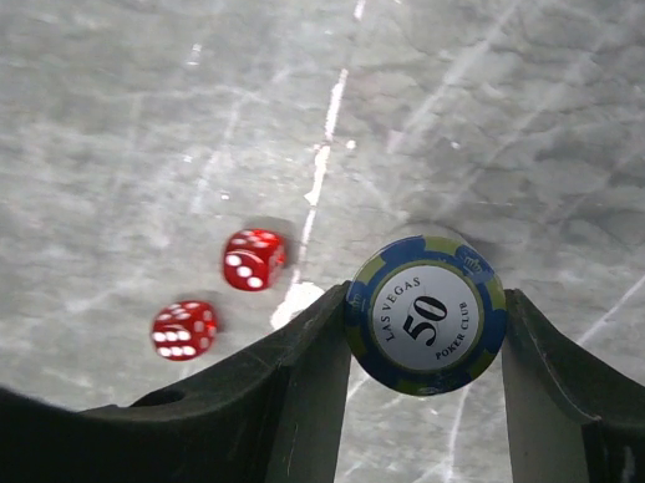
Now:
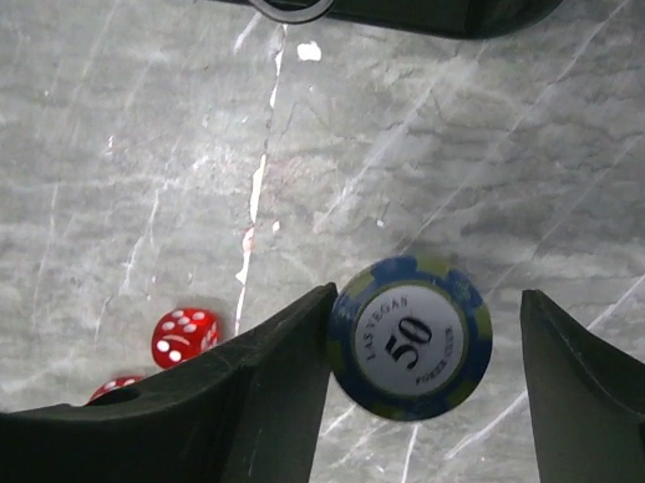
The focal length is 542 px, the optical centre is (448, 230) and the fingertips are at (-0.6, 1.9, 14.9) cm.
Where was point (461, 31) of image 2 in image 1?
out of view
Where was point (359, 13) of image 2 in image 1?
out of view
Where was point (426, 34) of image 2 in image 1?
out of view
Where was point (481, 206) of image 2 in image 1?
[557, 130]
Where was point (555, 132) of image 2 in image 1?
[638, 54]
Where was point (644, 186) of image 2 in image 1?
out of view
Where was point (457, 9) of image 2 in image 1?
out of view
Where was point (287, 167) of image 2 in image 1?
[367, 82]
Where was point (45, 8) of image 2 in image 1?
out of view
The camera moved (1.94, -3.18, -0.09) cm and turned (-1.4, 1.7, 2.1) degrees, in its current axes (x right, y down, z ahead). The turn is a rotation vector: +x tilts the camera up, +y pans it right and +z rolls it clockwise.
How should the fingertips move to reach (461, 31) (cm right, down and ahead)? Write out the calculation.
Same point in image 1: out of view, so can't triangulate
Depth ≈ 14.9 cm
Right of the camera = (x - centre x) · depth / focal length = (461 - 448) · 14.9 / 542 = 0.4 cm
Down from the camera = (y - centre y) · depth / focal length = (31 - 230) · 14.9 / 542 = -5.5 cm
From the fingertips = (right, down, depth) - fingertips = (0.4, -5.5, 14.9) - (-0.6, 1.9, 14.9) = (1.0, -7.4, 0.0) cm
Between the fingers? no
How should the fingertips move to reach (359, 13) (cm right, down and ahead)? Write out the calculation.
Same point in image 1: out of view, so can't triangulate
Depth ≈ 14.4 cm
Right of the camera = (x - centre x) · depth / focal length = (359 - 448) · 14.4 / 542 = -2.4 cm
Down from the camera = (y - centre y) · depth / focal length = (13 - 230) · 14.4 / 542 = -5.8 cm
From the fingertips = (right, down, depth) - fingertips = (-2.4, -5.8, 14.4) - (-0.6, 1.9, 14.9) = (-1.8, -7.7, -0.5) cm
Between the fingers? no
